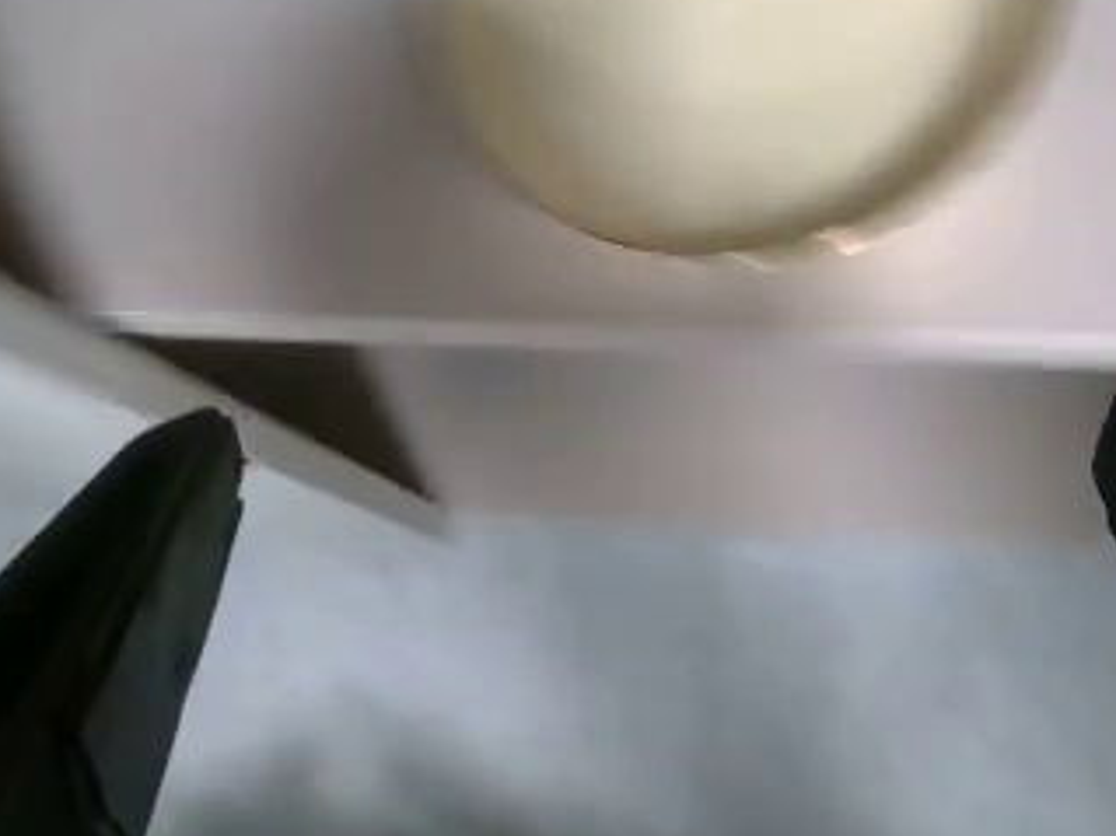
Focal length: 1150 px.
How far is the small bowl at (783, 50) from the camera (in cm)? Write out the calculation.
True span ≈ 14.3 cm
Edge pixels: (453, 50), (1051, 50)
Apparent span = 1051 - 453 = 598 px
Distance = focal length × true span / apparent span = 1150 × 14.3 / 598 = 27.5 cm
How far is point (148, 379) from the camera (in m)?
0.334
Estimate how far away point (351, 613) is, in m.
0.669
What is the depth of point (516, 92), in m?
0.287
